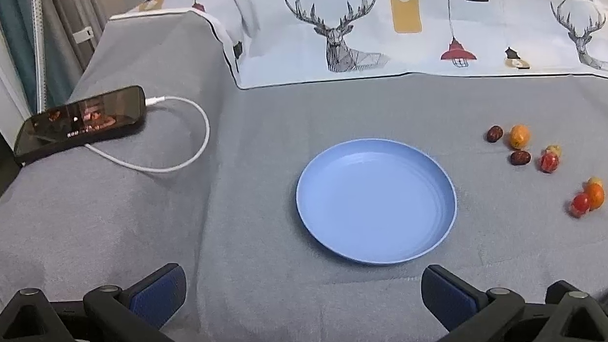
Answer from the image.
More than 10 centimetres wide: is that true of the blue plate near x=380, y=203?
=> Yes.
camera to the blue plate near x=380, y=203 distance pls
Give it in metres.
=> About 0.46 metres from the camera.
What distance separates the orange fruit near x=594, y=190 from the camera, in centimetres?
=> It's roughly 40 centimetres from the lens.
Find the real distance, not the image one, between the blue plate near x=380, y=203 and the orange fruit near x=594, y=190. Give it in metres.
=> Just about 0.32 metres.
